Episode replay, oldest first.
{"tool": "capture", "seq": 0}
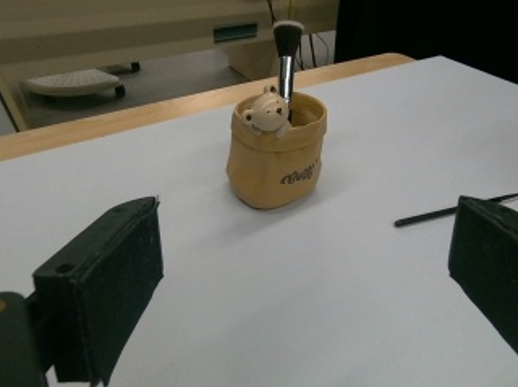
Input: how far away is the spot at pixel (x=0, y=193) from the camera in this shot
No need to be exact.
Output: 12 in
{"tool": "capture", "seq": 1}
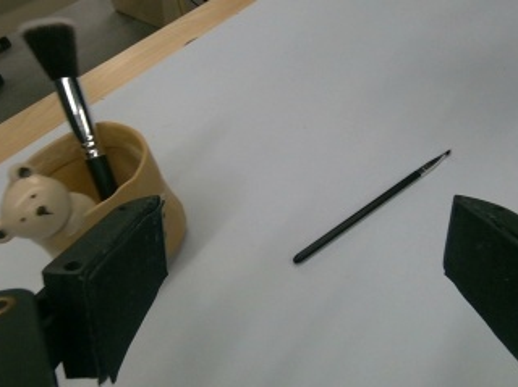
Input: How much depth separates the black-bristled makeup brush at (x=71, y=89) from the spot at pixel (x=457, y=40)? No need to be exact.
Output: 6 in
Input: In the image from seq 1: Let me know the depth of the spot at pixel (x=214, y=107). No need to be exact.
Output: 13 in
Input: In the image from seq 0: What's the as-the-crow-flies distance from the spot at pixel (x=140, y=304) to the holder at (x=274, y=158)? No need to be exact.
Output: 8 in
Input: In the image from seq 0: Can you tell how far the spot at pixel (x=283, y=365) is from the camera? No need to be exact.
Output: 8 in
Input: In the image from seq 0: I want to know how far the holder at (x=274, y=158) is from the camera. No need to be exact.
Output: 11 in
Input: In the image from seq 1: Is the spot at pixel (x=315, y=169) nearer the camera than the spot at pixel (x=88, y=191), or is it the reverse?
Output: the spot at pixel (x=88, y=191)
